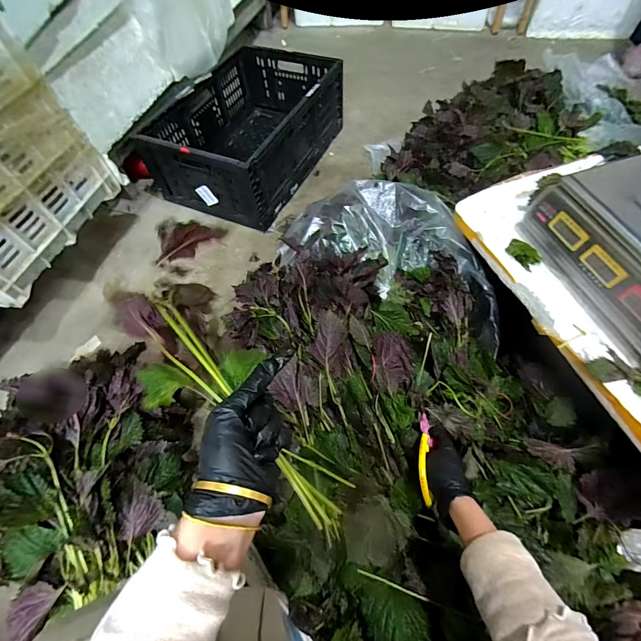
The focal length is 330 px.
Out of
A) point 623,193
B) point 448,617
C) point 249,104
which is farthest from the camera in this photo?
point 249,104

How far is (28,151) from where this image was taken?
26.48 inches

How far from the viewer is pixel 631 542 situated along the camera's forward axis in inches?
22.61

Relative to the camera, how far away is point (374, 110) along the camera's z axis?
1277 millimetres

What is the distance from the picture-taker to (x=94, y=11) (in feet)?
2.843

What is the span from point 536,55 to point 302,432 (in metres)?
1.738

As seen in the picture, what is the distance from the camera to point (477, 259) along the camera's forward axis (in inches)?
26.81

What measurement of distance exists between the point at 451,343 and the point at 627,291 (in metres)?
0.266

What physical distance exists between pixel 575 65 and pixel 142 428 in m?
1.689

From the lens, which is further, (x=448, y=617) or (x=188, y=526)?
(x=448, y=617)

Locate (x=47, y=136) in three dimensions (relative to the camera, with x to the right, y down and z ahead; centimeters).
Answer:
(-58.3, -39.4, 70.3)

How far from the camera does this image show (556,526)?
48.9cm

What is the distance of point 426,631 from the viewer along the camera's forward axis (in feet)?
1.333

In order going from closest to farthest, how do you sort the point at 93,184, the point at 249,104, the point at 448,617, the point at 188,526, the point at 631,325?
the point at 188,526, the point at 448,617, the point at 631,325, the point at 93,184, the point at 249,104

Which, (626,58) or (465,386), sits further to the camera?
(626,58)

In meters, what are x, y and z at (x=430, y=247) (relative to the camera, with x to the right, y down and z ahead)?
(0.237, -0.158, 0.706)

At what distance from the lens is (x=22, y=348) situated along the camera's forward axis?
83.5 centimetres

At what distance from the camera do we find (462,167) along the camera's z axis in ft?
2.982

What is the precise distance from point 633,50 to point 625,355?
168.7cm

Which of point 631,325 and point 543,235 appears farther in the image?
point 543,235

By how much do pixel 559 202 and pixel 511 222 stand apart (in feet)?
0.341

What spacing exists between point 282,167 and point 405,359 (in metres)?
0.730

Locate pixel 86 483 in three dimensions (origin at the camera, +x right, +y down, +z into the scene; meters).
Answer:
(-0.356, 0.248, 0.500)
